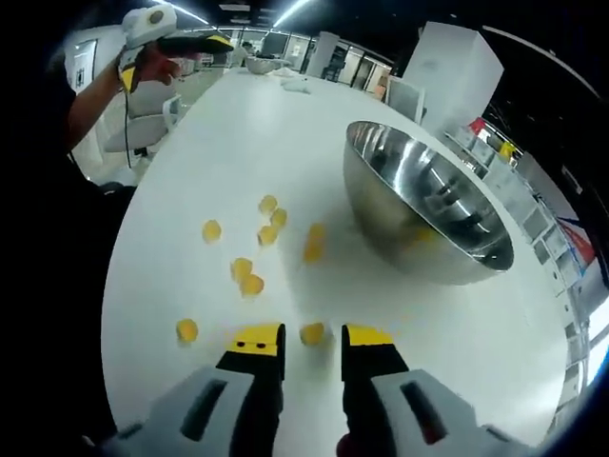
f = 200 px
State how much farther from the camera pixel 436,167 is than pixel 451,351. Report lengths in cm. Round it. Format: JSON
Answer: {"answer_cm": 8}
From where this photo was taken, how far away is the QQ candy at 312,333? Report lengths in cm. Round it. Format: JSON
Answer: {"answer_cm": 12}
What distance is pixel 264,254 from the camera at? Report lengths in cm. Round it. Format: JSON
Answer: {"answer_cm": 15}
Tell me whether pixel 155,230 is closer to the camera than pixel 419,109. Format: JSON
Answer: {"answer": true}
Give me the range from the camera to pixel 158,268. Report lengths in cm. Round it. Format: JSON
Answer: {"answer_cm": 11}
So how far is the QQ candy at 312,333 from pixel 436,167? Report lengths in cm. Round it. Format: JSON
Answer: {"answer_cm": 23}
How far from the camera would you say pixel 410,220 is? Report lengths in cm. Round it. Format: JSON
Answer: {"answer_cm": 10}
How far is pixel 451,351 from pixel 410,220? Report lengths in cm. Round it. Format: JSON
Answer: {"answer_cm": 15}
